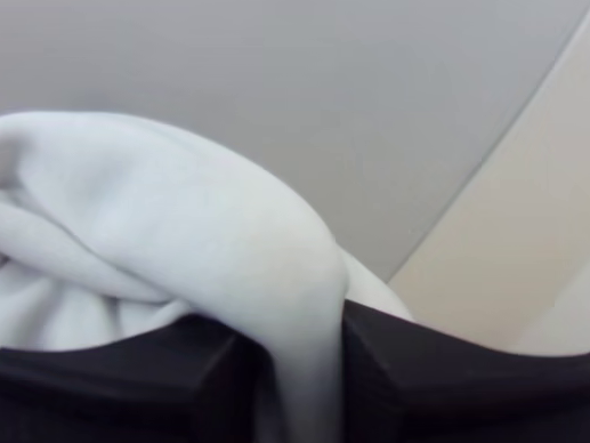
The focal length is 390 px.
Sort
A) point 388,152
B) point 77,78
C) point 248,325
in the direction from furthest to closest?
1. point 388,152
2. point 77,78
3. point 248,325

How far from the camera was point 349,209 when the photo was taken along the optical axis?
47.8 cm

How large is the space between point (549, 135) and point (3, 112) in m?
0.662

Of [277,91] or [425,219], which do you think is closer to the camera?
[277,91]

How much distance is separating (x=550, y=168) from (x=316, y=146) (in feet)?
1.341

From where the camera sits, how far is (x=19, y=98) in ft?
0.828

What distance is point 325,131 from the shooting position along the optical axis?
1.283ft

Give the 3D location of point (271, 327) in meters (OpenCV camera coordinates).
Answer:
(-0.005, 0.021, 0.076)

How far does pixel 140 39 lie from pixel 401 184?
34.9cm

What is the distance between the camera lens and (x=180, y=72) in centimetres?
29.8

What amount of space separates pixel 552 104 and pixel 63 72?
590mm

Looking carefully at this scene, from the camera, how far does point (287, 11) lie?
0.967 ft

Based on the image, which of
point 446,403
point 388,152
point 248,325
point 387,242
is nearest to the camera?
point 446,403

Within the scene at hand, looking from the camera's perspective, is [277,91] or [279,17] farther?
[277,91]

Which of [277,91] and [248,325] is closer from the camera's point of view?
[248,325]

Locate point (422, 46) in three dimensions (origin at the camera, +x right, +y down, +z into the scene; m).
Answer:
(0.132, -0.180, 0.360)

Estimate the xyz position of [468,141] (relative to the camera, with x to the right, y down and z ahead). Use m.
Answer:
(0.231, -0.105, 0.479)

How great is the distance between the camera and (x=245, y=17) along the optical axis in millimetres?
287

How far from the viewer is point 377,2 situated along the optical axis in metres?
0.314

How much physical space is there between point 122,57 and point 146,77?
0.088ft

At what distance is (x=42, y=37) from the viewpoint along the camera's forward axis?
0.231m

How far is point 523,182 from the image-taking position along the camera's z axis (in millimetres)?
533

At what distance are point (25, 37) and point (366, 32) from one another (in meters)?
0.298
